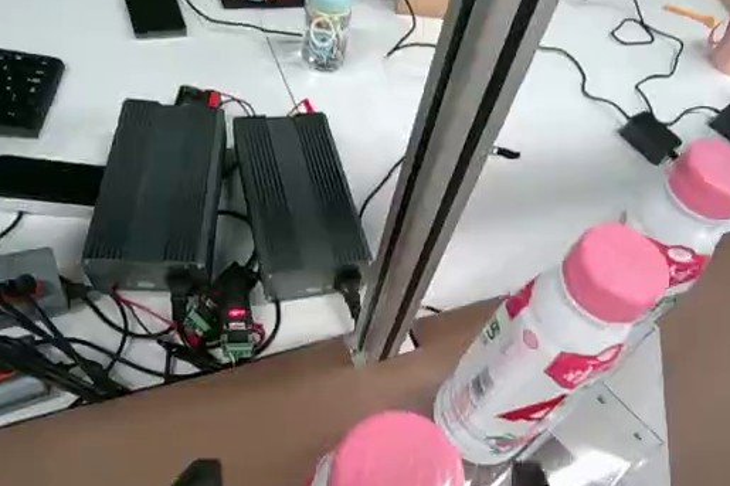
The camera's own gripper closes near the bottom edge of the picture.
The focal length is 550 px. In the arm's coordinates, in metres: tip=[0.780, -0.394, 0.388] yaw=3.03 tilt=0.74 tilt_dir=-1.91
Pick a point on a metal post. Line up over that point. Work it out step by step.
Metal post: pixel (440, 160)
Going straight down, the gripper lands at: (370, 473)
Offset right in the image ≈ 0.049 m
Offset up in the image ≈ 0.224 m
Image right, in the arm's axes = (cos(yaw), sin(yaw)) = (cos(3.03), sin(3.03)) = (-0.994, 0.111)
Image up, in the arm's axes = (-sin(yaw), cos(yaw)) = (-0.111, -0.994)
Move = offset right · image right + offset up · image up = 0.049 · (-0.994, 0.111) + 0.224 · (-0.111, -0.994) = (-0.074, -0.217) m
Goal = tip + move = (0.780, -0.394) + (-0.074, -0.217) = (0.706, -0.611) m
Distance to move = √((-0.074)² + (-0.217)²) = 0.229 m
Already lined up (within 0.02 m)? 0.229 ≥ 0.02, so no
